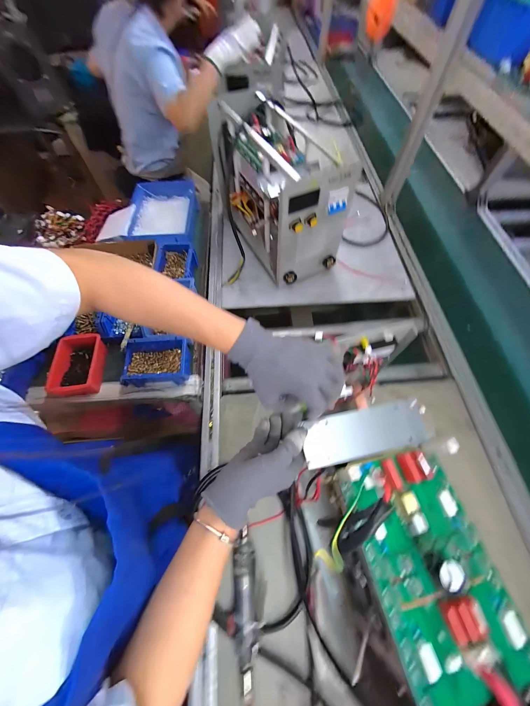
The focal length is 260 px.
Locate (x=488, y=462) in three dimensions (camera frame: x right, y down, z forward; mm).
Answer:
(502, 246, 575)

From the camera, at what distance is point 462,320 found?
905mm

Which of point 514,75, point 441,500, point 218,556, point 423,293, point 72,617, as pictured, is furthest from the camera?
point 423,293

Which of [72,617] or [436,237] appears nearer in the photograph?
[72,617]

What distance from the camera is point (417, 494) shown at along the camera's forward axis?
1.043ft

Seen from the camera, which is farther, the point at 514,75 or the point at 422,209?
the point at 422,209

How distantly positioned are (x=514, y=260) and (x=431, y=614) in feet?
3.26

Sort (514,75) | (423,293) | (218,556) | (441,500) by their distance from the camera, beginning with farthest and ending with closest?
1. (423,293)
2. (514,75)
3. (441,500)
4. (218,556)

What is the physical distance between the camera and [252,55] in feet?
2.81

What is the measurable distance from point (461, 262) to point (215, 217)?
903mm

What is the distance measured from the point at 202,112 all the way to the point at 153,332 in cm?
78.6

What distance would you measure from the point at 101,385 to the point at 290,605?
1.978 feet

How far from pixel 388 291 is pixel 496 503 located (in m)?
0.57

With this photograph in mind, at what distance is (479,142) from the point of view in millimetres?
1074

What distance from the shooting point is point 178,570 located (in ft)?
0.90

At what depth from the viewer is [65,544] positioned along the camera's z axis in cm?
20.1

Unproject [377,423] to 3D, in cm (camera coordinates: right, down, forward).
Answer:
(16.1, 10.0, 36.5)

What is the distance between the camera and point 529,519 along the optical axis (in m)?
0.53

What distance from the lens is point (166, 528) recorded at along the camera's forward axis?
38.2cm

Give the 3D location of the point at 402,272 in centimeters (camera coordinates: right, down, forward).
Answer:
(43.4, -25.6, 81.2)

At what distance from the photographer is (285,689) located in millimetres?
408

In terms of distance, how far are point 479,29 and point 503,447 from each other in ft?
3.15

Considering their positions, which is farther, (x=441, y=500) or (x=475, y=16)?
(x=475, y=16)
